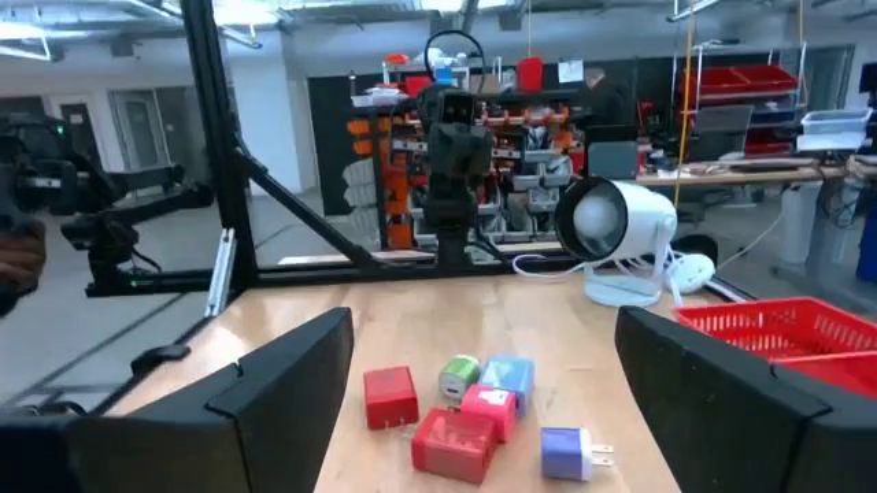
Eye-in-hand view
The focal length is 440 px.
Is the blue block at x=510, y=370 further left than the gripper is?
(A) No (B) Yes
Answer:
(A)
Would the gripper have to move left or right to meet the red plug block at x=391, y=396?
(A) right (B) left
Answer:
(B)
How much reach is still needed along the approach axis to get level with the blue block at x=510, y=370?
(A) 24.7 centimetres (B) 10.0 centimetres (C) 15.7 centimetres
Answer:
(A)
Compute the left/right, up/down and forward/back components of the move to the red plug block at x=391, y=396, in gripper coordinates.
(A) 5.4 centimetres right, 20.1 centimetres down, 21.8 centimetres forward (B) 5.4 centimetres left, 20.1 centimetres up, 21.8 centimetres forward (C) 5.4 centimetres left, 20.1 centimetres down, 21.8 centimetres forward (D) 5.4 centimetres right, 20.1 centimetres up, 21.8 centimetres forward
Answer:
(C)
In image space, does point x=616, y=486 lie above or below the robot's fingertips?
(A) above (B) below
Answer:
(B)
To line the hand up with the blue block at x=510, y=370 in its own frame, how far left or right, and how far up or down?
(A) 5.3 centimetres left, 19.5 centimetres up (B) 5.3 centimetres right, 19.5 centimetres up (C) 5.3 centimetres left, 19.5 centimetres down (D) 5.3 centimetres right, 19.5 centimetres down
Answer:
(D)
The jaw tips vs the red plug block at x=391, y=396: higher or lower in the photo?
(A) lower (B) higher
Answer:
(B)
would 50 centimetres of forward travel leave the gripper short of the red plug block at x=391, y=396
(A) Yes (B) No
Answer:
(B)
